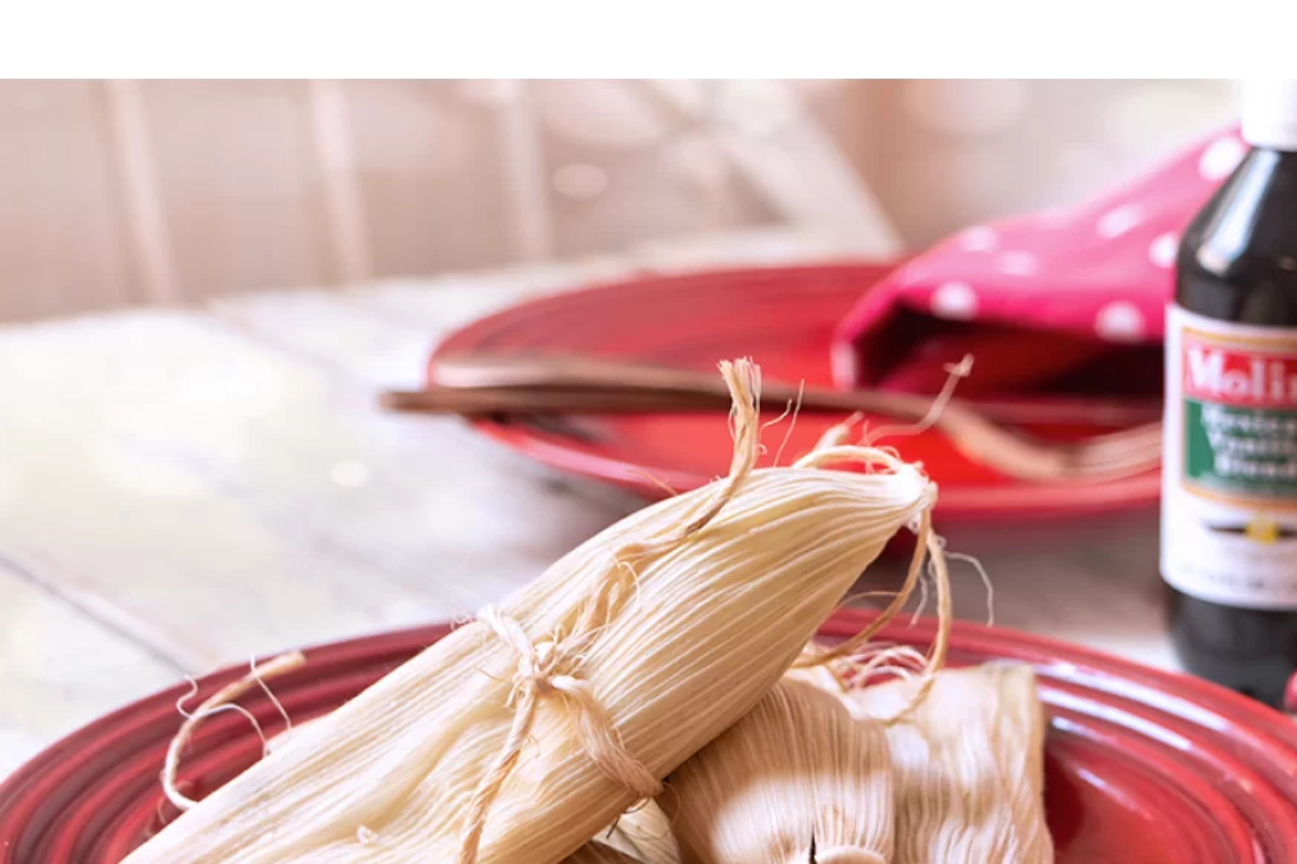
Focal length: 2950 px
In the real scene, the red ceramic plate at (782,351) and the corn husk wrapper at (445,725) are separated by 40.0 cm, point to point.
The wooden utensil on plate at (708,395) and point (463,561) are 7.9 cm apart.
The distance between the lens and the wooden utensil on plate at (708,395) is 78.6 cm.
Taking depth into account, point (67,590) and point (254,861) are 24.9 cm apart.
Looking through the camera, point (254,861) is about 52.7 cm away.
